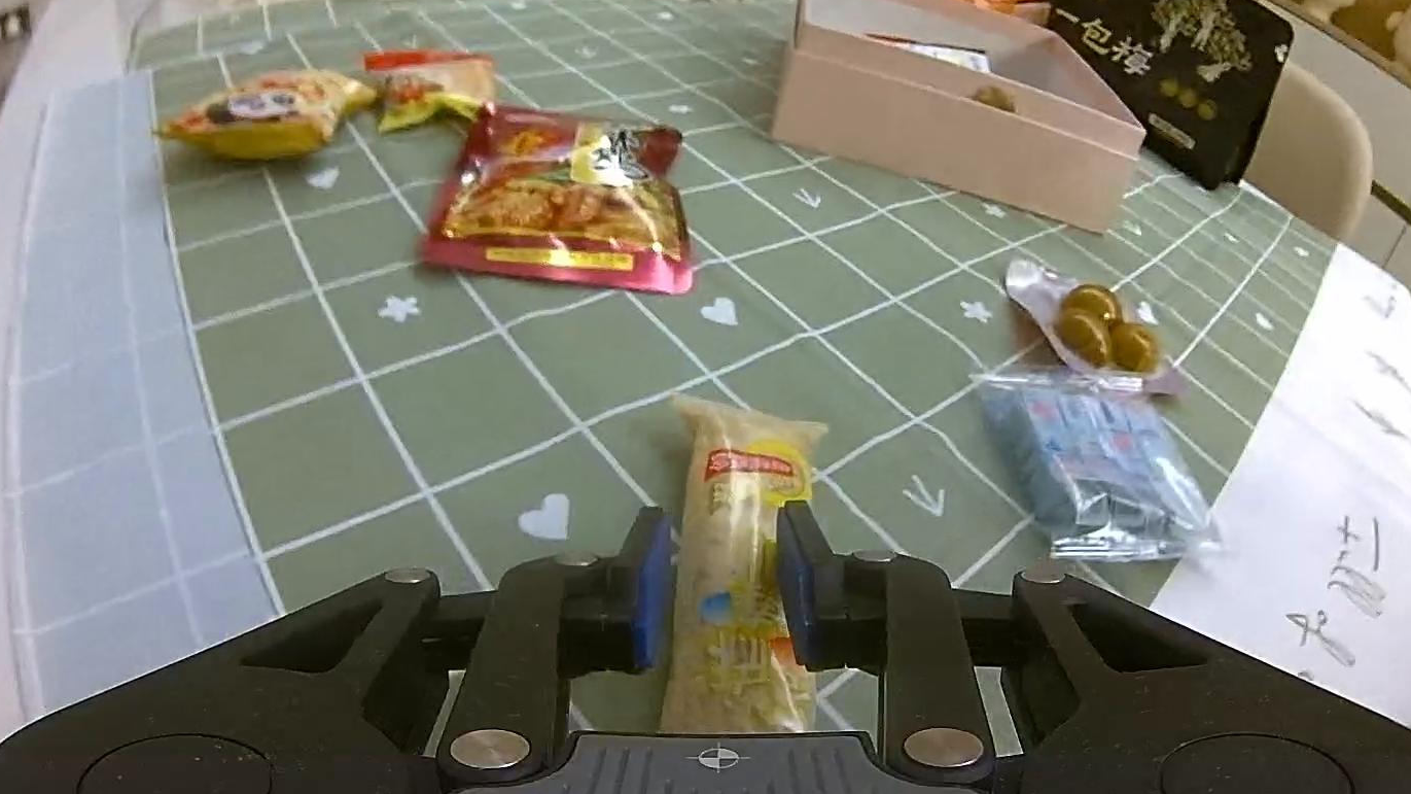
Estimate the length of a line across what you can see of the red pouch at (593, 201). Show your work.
True size ≈ 9.6 cm
Edge pixels: (445, 185), (683, 211)
Apparent size = sqrt((683 - 445)^2 + (211 - 185)^2) = 239 px
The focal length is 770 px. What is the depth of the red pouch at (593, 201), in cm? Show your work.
Distance from the camera = focal length * true size / apparent size = 770 * 9.6 / 239 = 30.9 cm
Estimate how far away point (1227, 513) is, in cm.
23.3
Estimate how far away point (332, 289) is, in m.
0.241
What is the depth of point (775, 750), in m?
0.062
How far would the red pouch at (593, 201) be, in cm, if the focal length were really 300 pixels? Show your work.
Distance from the camera = focal length * true size / apparent size = 300 * 9.6 / 239 = 12.1 cm
